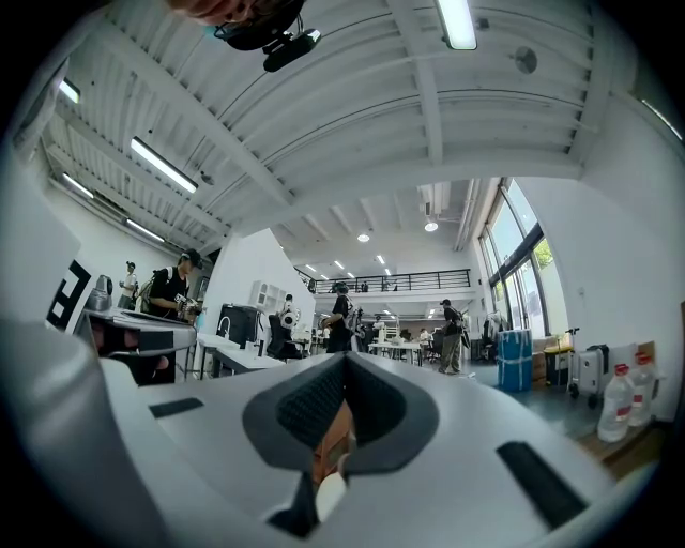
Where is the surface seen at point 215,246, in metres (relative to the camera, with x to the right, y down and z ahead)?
(-3.295, -0.673, 3.411)

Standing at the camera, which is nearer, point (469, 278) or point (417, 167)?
point (417, 167)

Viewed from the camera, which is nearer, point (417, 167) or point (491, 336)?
point (417, 167)

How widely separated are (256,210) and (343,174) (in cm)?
169.9

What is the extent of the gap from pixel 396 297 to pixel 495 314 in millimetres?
3561

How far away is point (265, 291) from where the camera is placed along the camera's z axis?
419.7cm

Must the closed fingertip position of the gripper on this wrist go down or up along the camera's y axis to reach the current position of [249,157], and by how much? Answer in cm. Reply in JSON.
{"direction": "up", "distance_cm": 143.6}

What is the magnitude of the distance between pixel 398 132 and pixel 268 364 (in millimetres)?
2618

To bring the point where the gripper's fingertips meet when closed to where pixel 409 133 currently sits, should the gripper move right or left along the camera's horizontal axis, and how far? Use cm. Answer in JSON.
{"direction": "right", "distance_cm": 64.8}

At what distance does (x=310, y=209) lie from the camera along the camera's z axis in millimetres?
2123

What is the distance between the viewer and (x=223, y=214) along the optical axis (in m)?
2.650

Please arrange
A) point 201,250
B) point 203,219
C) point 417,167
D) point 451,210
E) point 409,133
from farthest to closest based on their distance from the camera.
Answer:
point 451,210, point 201,250, point 203,219, point 417,167, point 409,133

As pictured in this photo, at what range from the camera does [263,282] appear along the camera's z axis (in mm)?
4294

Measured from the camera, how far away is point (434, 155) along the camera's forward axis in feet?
4.254

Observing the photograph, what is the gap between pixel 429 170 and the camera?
4.609 feet

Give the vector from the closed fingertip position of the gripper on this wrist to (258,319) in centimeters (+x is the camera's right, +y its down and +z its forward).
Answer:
(-159.5, 79.3, 258.3)

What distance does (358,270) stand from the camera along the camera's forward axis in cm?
698.7

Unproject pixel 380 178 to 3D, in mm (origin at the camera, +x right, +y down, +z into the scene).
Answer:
(388, -1075, 1651)

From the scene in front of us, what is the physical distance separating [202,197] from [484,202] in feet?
23.243

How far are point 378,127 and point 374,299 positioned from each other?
19.477 feet

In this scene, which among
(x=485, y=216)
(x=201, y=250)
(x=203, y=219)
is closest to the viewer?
(x=203, y=219)

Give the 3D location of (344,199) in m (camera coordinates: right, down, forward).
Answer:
(-0.024, -0.923, 1.917)

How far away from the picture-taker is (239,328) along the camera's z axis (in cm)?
239.9

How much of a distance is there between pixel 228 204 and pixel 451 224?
759.0 centimetres

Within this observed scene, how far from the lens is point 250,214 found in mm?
2662

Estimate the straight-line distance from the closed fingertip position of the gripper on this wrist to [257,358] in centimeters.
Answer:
185.5

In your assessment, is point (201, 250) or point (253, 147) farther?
point (201, 250)
